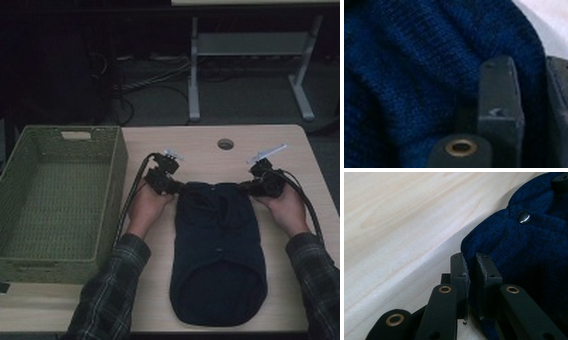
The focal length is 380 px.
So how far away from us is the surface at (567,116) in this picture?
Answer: About 7.3 cm from the camera.
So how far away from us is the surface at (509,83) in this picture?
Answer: It's roughly 8.3 cm from the lens.
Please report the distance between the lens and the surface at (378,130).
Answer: Roughly 9.7 cm.
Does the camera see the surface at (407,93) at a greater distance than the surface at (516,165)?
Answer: Yes.
